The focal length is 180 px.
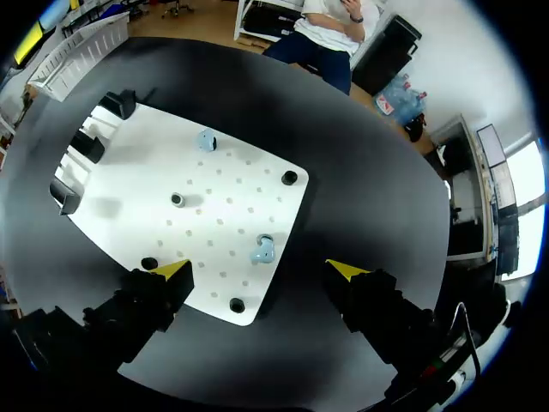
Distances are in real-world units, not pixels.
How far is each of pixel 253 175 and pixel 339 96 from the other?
204 mm

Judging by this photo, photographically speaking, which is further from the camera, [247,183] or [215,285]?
[247,183]

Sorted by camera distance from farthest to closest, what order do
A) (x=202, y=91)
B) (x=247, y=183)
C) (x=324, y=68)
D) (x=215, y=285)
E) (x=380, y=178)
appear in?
(x=324, y=68) > (x=380, y=178) > (x=202, y=91) > (x=247, y=183) > (x=215, y=285)

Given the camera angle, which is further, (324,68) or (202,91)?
(324,68)

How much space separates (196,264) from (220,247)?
26mm

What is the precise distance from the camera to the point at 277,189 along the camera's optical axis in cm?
16.7

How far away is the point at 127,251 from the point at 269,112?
21.2 cm

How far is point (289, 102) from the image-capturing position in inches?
8.22

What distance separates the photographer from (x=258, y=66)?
0.219m

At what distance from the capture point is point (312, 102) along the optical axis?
0.715ft

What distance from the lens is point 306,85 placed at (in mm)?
226

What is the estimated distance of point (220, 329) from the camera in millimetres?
131

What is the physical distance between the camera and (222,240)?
0.146 meters

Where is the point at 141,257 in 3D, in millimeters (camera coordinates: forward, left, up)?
(127, 107, -50)

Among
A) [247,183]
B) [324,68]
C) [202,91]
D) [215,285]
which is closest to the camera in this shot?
[215,285]

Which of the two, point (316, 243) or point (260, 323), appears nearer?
point (260, 323)

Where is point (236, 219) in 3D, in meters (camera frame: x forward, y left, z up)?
(0.152, 0.024, -0.016)

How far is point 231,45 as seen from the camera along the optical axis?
4.209 feet

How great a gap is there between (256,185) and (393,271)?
20.8 cm

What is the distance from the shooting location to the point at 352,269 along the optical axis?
86 millimetres

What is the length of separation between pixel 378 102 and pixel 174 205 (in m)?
1.999

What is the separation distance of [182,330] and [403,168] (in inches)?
14.43

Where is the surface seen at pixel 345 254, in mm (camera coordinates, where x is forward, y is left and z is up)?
(173, -85, -58)
